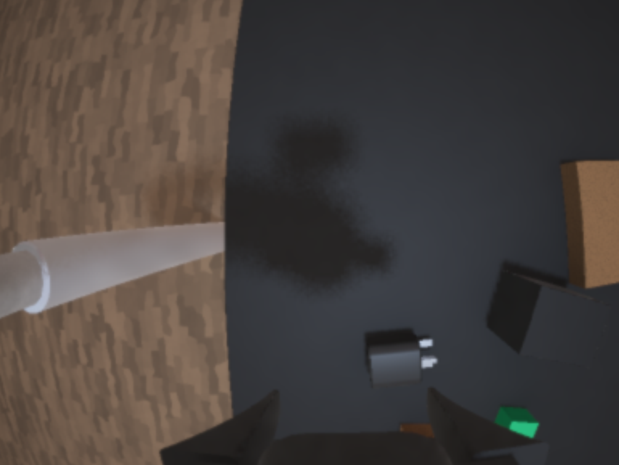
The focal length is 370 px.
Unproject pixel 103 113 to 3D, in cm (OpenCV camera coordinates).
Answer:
(-75.9, -45.2, 118.4)

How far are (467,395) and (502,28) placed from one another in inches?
15.59

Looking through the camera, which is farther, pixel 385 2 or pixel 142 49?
pixel 142 49

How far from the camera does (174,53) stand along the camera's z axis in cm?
114.5

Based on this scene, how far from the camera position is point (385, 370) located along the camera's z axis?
307mm

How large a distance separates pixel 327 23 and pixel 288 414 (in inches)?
16.03

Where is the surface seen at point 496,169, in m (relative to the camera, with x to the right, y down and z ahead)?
(0.179, -0.065, 0.326)

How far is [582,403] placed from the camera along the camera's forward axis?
12.63 inches

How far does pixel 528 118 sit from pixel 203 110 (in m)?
1.036

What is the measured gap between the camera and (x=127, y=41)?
1.164 meters

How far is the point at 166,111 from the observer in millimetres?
1155

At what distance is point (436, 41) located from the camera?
326 mm

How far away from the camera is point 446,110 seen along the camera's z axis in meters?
0.329

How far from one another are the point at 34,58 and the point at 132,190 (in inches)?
35.32

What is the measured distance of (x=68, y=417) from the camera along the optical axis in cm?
127.7
